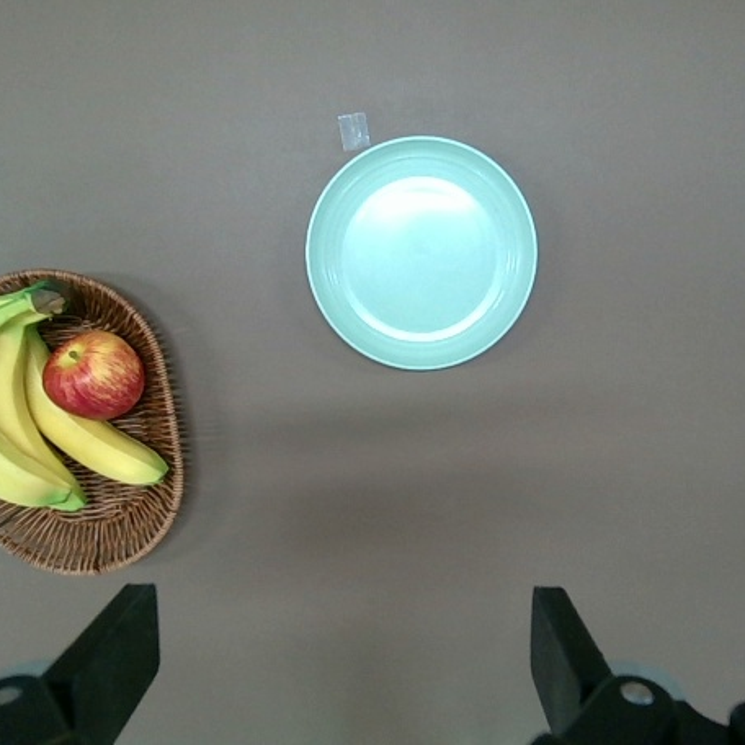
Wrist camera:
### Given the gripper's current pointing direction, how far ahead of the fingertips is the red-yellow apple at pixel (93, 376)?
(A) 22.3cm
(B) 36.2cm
B

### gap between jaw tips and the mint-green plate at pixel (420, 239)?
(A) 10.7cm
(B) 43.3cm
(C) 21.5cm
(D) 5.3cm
B

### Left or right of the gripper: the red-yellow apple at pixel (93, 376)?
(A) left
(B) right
A

